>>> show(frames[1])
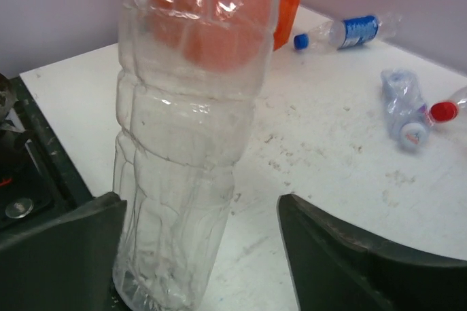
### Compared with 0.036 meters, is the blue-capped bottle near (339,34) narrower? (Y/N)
N.

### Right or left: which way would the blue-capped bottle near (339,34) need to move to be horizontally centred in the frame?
Left.

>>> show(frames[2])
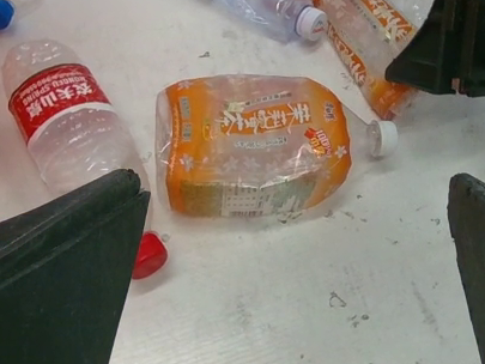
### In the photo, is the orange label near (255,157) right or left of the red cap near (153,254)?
Right.

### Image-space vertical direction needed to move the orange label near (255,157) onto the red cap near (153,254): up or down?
Down.

